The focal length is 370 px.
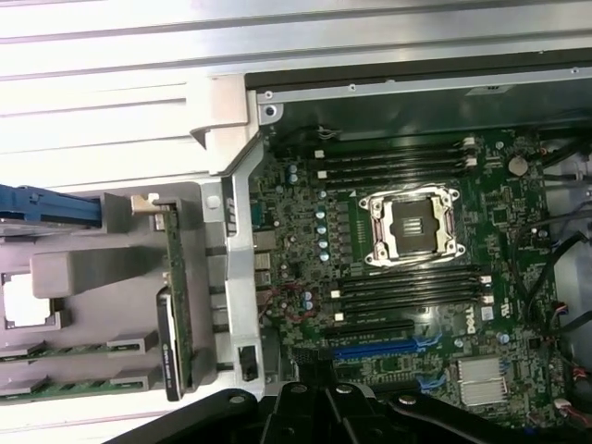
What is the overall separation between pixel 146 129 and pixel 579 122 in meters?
0.440

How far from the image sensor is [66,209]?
0.938 ft

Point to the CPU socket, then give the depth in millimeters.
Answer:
[412, 225], 362 millimeters

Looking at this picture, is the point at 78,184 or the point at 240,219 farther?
the point at 78,184

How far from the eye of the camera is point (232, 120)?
0.212 m

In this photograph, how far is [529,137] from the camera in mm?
370

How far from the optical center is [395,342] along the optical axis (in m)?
0.360

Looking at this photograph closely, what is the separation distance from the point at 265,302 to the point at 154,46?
0.955 ft

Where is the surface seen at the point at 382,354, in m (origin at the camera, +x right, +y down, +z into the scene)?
(0.087, 0.128, 0.361)

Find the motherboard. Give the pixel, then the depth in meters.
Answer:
(305, 240), 0.361 meters

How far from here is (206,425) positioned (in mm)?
88

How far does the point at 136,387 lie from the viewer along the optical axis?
0.345m

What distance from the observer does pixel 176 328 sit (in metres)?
0.295

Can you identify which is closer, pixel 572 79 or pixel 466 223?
pixel 572 79

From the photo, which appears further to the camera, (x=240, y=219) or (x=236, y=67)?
(x=236, y=67)

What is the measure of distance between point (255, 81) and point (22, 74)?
12.60 inches

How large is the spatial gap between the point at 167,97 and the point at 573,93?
14.07 inches

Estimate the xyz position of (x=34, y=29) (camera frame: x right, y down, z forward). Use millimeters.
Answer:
(-274, -208, 380)

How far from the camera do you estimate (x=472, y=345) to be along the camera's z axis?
363 mm

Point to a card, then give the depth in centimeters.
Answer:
[177,288], 30.5 centimeters
